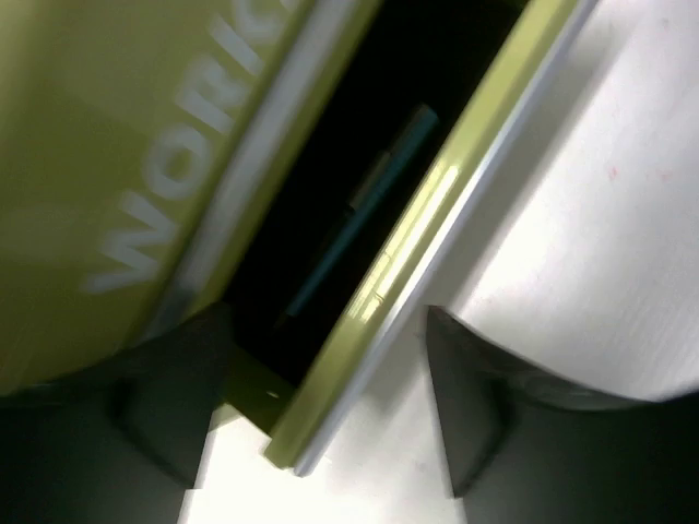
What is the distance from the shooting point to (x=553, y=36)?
0.495 feet

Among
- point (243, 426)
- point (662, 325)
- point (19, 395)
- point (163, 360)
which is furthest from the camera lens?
point (243, 426)

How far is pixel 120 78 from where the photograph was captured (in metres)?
0.079

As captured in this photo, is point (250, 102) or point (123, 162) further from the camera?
point (250, 102)

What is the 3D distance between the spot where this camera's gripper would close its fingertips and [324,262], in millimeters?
90

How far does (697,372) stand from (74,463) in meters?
0.242

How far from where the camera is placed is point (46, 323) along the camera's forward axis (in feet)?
0.302

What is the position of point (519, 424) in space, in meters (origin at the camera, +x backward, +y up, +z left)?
(-0.070, -0.026, -0.029)

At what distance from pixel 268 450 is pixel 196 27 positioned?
0.506 feet

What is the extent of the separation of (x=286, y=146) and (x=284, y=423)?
109mm

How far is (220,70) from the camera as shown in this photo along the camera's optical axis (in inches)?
3.80

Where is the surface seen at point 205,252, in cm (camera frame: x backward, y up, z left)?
(-12.8, 0.4, 4.0)

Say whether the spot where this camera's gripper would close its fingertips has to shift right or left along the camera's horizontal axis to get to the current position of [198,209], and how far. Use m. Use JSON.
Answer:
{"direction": "left", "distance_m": 0.033}

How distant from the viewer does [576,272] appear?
0.213 meters

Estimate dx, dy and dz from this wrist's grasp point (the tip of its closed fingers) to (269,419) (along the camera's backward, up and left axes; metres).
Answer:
(-0.046, -0.053, 0.028)

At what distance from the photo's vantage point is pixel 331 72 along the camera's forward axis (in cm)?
15.7

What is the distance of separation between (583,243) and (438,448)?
13.0 centimetres

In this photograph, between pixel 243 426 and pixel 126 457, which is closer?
pixel 126 457

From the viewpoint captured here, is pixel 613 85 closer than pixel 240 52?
No

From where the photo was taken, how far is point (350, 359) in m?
0.168

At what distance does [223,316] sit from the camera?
0.141 meters

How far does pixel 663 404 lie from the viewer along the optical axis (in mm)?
41

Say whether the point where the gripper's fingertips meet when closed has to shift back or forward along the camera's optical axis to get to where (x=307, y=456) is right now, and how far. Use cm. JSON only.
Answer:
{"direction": "forward", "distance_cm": 2.8}

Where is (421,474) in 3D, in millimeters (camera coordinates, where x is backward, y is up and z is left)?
(-230, -112, -43)

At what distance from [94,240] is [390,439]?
0.195 metres

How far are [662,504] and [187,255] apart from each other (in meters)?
0.113

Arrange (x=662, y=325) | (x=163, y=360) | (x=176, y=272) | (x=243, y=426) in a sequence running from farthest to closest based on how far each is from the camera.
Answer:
(x=243, y=426), (x=662, y=325), (x=176, y=272), (x=163, y=360)
